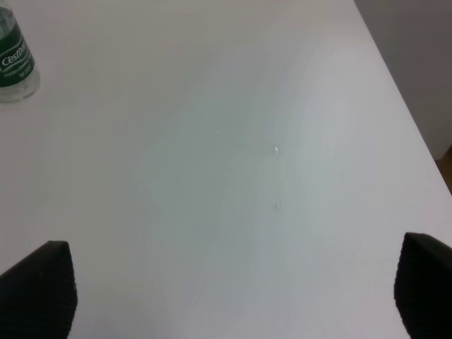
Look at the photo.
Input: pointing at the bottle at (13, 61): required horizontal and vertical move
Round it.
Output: Left: 0.18 m and up: 0.02 m.
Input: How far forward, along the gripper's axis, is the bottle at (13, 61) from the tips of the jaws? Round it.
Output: Around 0.28 m.
